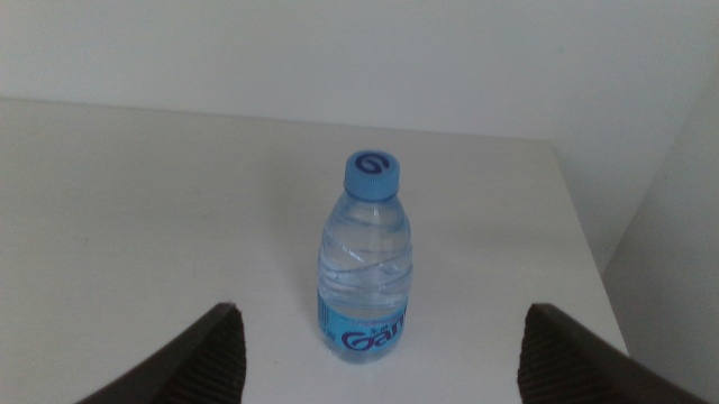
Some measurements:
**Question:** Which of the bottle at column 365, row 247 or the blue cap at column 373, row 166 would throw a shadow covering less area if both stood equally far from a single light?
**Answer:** the blue cap

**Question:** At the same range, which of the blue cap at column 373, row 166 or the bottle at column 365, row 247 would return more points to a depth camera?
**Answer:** the bottle

